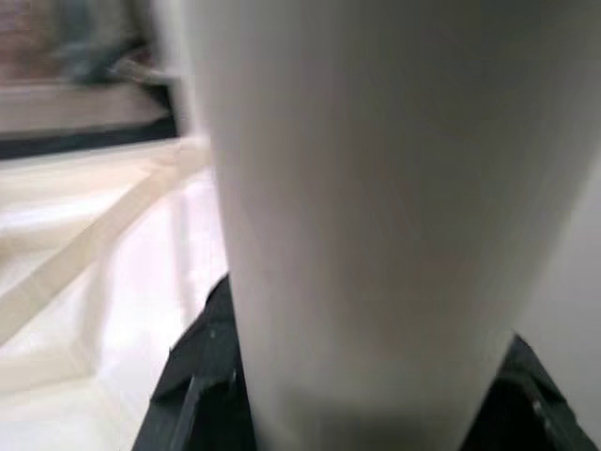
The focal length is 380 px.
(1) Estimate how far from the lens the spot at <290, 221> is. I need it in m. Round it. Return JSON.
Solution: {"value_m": 0.05}
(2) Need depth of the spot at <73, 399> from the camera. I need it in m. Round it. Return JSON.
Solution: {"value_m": 0.25}
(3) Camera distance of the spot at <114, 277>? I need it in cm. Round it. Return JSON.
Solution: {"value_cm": 34}
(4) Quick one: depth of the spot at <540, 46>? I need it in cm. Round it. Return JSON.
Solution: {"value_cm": 4}
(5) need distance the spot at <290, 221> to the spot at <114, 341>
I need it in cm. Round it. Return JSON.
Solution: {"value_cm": 28}
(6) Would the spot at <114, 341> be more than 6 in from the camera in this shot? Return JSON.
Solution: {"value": true}
